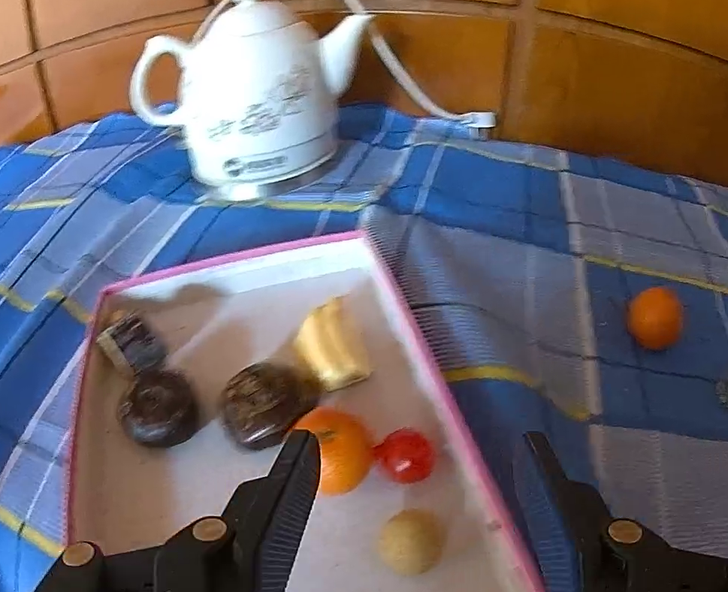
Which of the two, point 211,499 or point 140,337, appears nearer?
point 211,499

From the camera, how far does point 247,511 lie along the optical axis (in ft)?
0.27

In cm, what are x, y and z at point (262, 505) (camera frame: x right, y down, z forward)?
(-2.1, 4.1, 8.4)

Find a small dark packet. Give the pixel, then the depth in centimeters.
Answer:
[134,344], 24.0 centimeters

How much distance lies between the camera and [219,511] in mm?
196

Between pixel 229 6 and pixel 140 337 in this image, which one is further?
pixel 229 6

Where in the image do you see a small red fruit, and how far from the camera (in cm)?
(408, 454), 19.3 cm

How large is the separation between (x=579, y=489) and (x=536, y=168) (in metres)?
0.43

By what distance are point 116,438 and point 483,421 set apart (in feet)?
0.66

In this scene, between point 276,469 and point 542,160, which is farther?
point 542,160

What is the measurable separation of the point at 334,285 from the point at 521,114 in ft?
1.18

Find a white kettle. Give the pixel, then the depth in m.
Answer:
(254, 111), 0.363 m

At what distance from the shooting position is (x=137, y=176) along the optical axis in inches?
17.69

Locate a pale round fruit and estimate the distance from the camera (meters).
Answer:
(412,541), 0.162 meters

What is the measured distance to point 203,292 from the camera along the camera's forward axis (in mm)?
304

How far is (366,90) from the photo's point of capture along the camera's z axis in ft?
1.77

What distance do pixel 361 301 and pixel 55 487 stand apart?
0.22 meters

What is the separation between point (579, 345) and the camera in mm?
272

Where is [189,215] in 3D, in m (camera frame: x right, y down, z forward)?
(-0.160, -0.074, 0.399)

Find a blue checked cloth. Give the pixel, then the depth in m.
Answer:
(682, 216), 0.393 m

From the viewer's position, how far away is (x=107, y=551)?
175 mm

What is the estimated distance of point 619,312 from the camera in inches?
11.61

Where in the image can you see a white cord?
(397,74)
